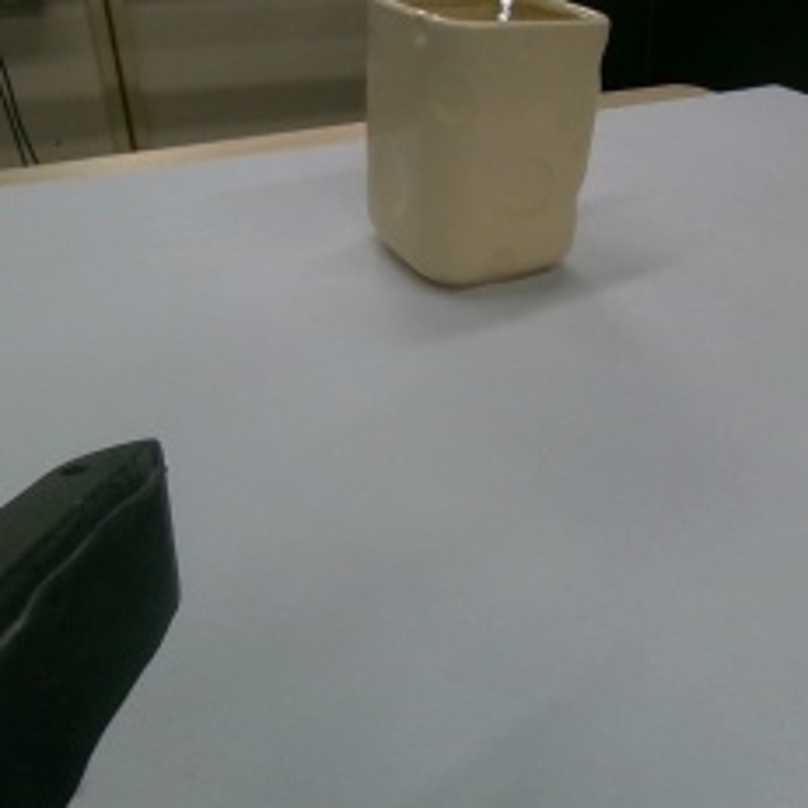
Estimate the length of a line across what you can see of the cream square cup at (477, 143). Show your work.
Actual size ≈ 9.5 cm
Opposite edges: (369, 143), (589, 143)
Size in the image = 589 − 369 = 220 px
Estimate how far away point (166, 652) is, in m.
0.183
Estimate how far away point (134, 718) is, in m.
0.169
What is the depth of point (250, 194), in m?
0.414
